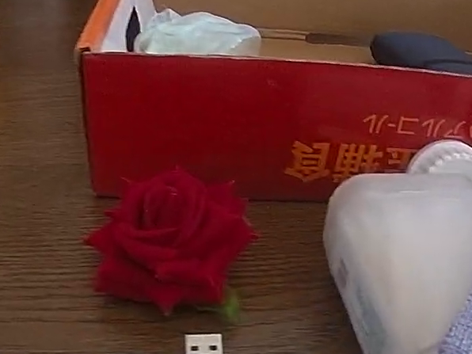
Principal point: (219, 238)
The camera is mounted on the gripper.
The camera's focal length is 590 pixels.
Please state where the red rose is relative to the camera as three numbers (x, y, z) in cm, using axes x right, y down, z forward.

[-1.4, 0.5, 19.9]

